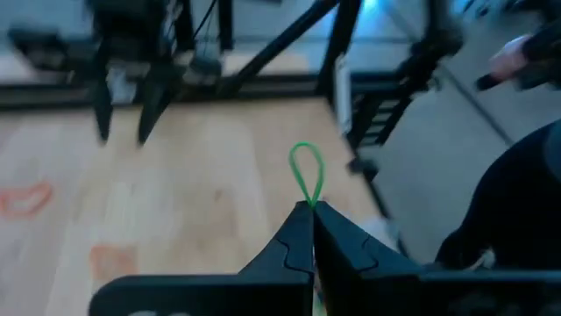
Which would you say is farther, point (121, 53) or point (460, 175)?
point (460, 175)

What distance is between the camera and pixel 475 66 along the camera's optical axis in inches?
97.16

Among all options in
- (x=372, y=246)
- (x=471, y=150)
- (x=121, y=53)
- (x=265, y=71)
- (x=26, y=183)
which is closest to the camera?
(x=372, y=246)

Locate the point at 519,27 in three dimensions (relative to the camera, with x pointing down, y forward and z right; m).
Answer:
(-1.475, 3.117, 2.620)

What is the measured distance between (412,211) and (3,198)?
1.505 metres

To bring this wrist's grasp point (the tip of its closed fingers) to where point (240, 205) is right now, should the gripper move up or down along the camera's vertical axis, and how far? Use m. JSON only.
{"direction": "down", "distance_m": 0.051}

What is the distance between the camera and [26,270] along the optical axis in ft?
1.140

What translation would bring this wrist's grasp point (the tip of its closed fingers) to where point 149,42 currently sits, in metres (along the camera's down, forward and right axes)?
(-0.129, 0.153, -0.135)

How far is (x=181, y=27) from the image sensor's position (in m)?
0.757

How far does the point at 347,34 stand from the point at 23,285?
606mm

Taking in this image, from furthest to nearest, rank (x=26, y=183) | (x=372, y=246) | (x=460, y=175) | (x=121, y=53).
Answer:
(x=460, y=175)
(x=26, y=183)
(x=121, y=53)
(x=372, y=246)

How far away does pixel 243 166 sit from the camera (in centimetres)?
49.0

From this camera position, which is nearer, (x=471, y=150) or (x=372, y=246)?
(x=372, y=246)

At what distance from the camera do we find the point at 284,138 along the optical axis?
1.785 ft

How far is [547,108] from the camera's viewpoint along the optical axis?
2.199 m

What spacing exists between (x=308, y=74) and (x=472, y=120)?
1.844 metres

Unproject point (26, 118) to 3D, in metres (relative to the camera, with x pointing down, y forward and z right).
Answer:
(-0.074, 0.489, -0.446)

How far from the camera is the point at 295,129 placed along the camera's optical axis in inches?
22.11

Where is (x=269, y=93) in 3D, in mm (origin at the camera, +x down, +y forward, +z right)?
(-143, 602, -28)

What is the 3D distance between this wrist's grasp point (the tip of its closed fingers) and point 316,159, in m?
0.417

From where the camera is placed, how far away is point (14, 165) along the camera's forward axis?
0.432m

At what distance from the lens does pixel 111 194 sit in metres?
0.424

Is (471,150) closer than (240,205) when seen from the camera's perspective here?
No

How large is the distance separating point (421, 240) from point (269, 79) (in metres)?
1.152

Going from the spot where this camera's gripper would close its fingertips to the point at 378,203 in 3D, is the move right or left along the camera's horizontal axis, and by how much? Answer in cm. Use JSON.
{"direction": "right", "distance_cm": 15.1}

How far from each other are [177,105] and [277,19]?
2148 mm

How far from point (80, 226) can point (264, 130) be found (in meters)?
0.328
